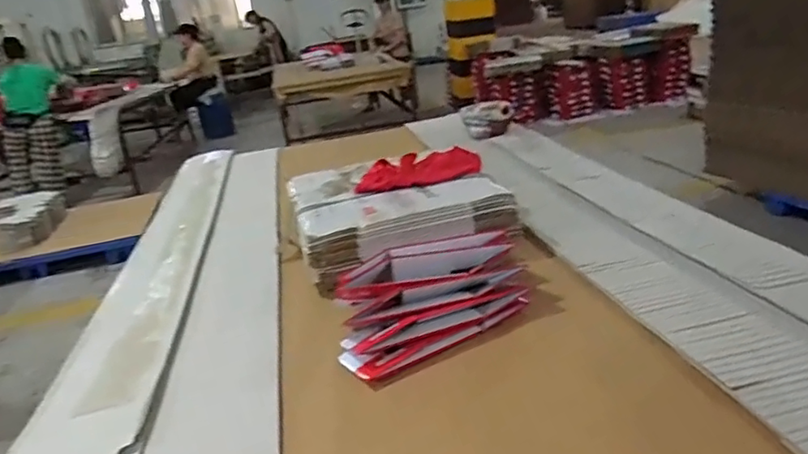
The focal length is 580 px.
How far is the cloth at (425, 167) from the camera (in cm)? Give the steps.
Edge pixels: (360, 178), (481, 160)
Actual size: about 29.4 cm
Apparent size = sqrt((481 - 360)^2 + (178 - 160)^2) = 122 px
Distance = focal length * actual size / apparent size = 580 * 29.4 / 122 = 139.8 cm
